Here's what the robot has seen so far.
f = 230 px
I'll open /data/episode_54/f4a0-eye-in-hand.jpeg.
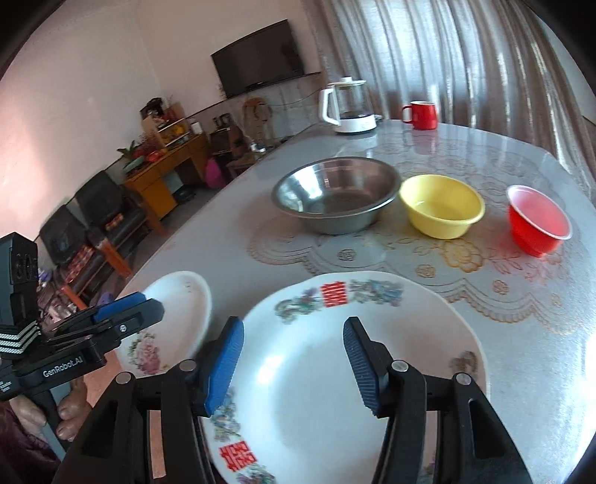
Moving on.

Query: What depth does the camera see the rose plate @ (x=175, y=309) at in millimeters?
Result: I'd say 263 mm.
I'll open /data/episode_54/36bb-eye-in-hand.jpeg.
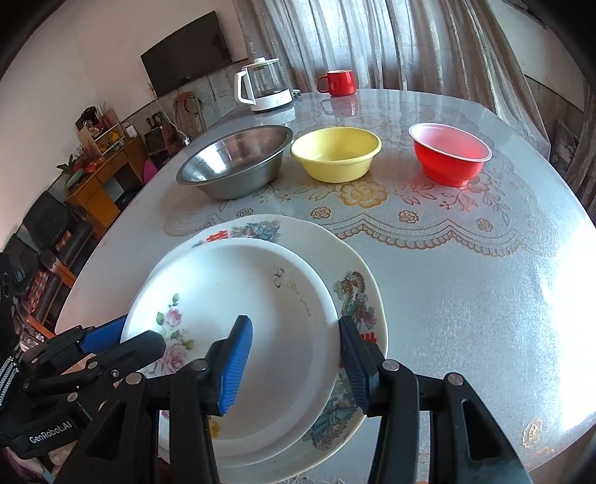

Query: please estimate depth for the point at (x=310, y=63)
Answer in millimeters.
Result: I'd estimate 1267 mm.
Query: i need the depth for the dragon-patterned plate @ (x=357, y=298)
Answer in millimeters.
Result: Estimated at 132 mm.
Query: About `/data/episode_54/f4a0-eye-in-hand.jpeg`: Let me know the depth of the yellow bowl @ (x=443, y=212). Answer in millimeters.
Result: 262 mm.
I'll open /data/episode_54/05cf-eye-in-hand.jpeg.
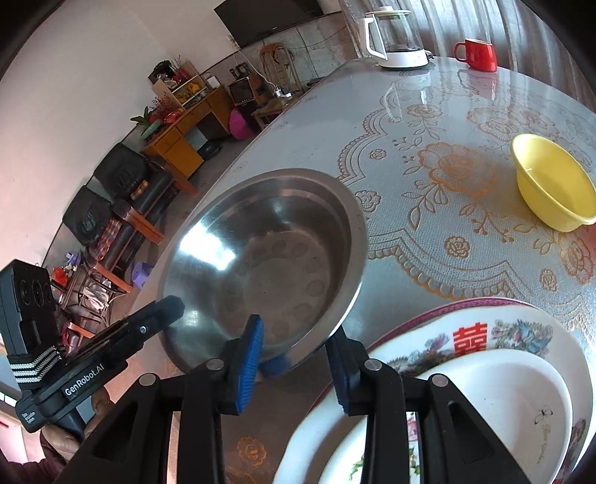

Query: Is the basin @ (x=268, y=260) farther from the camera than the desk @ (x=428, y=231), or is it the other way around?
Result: The basin is farther.
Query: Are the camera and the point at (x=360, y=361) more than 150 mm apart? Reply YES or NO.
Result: NO.
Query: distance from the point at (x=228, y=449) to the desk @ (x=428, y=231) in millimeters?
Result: Close to 239 mm.
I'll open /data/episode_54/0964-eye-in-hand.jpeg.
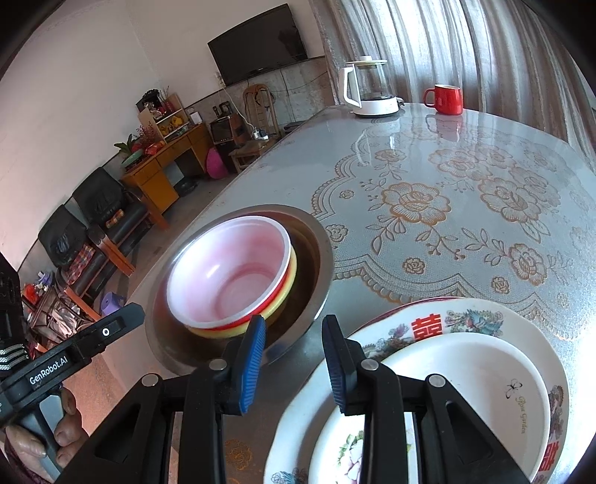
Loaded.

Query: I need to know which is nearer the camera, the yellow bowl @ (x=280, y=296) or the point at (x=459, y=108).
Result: It looks like the yellow bowl @ (x=280, y=296) is nearer.
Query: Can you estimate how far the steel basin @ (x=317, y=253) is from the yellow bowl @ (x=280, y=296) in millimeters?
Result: It's about 43 mm.
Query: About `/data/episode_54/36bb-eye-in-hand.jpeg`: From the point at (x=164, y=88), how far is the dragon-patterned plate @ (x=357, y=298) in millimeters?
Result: Approximately 2669 mm.
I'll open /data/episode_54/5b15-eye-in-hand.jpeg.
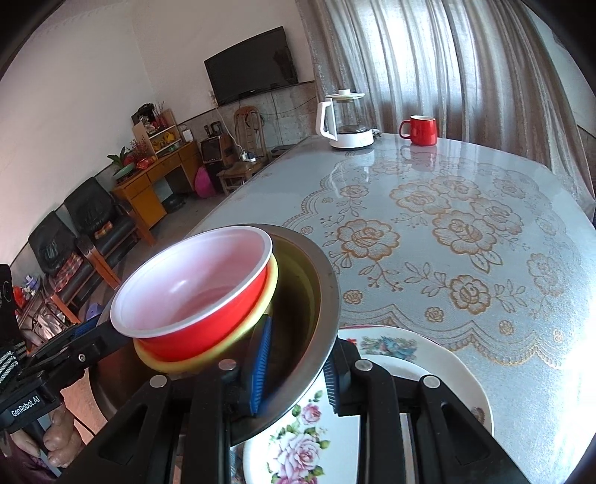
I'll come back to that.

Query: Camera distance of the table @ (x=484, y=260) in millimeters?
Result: 222 mm from the camera.
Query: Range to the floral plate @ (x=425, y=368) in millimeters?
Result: 135 mm.
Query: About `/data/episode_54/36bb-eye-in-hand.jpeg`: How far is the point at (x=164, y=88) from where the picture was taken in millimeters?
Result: Approximately 1577 mm.
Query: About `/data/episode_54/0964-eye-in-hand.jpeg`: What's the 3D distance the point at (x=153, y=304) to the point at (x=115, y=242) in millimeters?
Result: 2306 mm or so.
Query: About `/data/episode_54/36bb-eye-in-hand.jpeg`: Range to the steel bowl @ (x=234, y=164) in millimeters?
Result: Estimated at 336 mm.
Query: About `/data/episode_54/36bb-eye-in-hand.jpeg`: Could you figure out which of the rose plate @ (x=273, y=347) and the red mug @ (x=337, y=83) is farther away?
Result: The more distant is the red mug.
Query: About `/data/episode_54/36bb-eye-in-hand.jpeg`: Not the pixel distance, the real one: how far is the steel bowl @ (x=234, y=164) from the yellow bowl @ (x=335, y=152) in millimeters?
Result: That's roughly 158 mm.
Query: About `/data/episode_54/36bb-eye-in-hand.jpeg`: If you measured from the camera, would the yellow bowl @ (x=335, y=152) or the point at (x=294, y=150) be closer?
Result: The closer one is the point at (x=294, y=150).
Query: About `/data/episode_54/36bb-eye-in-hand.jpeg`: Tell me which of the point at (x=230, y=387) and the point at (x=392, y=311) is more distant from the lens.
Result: The point at (x=392, y=311) is more distant.
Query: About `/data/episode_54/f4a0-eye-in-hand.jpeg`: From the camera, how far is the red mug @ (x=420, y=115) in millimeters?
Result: I'd say 503 mm.
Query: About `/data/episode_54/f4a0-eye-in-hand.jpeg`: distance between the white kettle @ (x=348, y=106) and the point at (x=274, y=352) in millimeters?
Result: approx 657 mm
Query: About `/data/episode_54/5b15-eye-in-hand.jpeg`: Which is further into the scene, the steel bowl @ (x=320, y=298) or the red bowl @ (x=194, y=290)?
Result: The red bowl sits farther back.
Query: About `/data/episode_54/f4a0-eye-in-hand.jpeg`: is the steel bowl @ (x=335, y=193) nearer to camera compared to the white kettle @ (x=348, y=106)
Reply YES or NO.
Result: YES.
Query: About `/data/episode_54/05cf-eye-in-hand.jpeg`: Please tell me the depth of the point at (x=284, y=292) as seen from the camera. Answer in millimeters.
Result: 174 mm, roughly.
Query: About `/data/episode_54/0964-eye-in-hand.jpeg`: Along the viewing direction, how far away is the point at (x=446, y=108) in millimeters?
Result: About 423 mm from the camera.
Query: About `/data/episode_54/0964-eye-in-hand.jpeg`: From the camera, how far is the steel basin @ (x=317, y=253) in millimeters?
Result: Maybe 170 mm.
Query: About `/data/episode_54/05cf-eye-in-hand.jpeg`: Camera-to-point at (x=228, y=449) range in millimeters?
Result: I'd estimate 132 mm.
